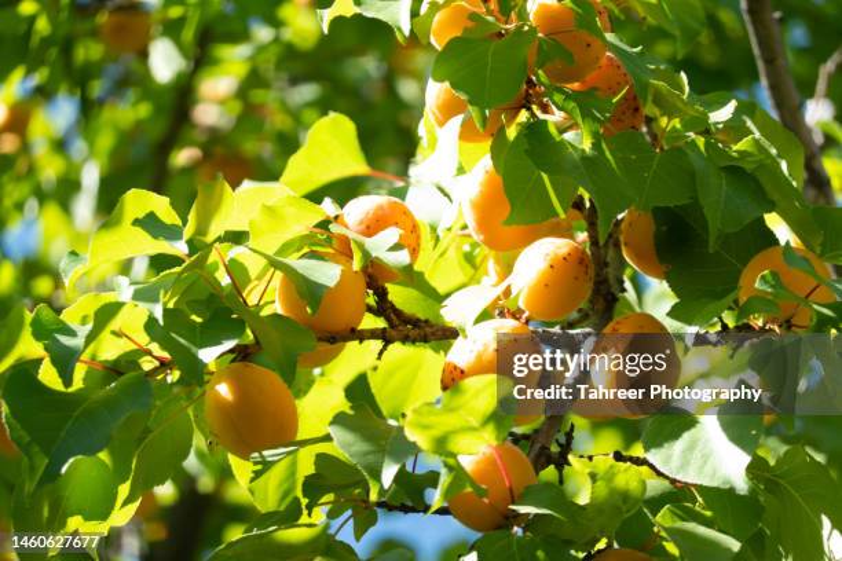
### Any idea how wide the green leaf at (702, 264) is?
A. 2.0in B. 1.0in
A

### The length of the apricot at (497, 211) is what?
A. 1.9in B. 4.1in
A

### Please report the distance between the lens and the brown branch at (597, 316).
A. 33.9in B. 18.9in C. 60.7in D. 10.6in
A

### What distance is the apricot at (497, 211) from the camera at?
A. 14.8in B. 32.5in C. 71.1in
B

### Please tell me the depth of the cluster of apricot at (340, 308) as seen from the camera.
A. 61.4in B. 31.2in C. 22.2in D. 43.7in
B

